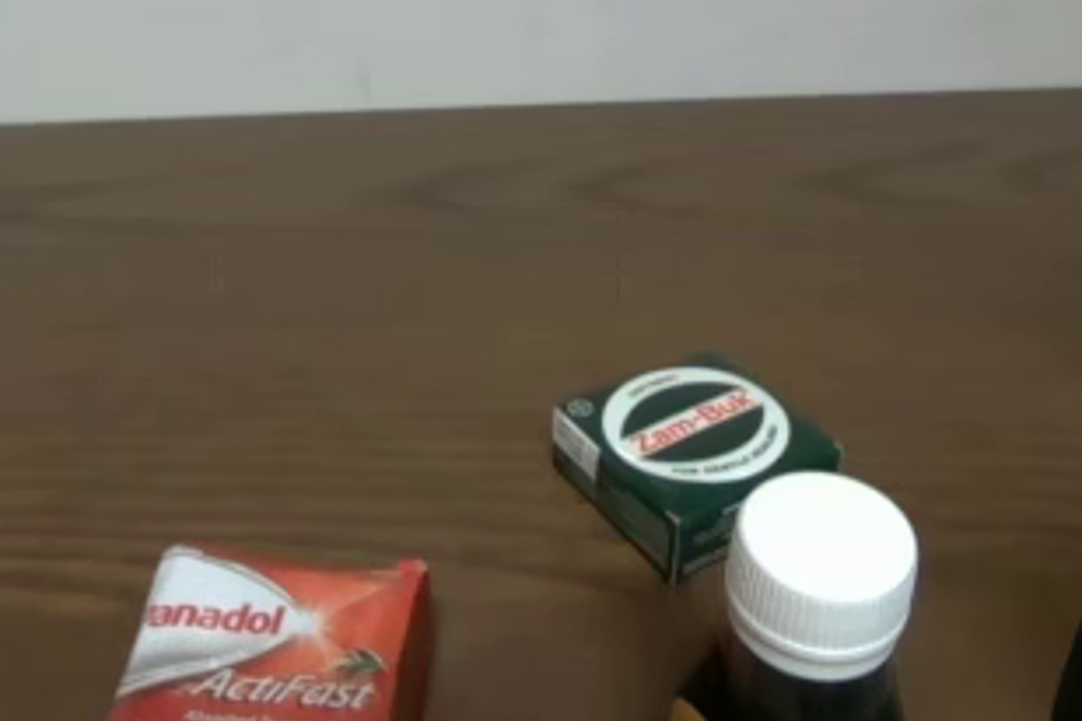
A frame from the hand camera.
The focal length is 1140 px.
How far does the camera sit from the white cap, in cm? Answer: 18.1 cm.
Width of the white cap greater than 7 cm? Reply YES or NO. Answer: NO.
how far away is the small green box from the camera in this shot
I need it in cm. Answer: 34.3 cm.
